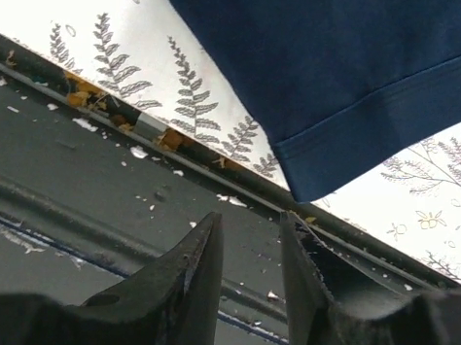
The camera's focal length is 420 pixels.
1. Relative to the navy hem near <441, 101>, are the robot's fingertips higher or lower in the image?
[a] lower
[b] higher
a
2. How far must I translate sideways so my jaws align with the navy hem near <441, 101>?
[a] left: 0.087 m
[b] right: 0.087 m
b
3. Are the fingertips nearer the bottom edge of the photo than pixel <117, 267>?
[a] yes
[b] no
b
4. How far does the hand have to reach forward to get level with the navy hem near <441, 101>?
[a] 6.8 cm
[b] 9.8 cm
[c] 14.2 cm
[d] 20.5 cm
a
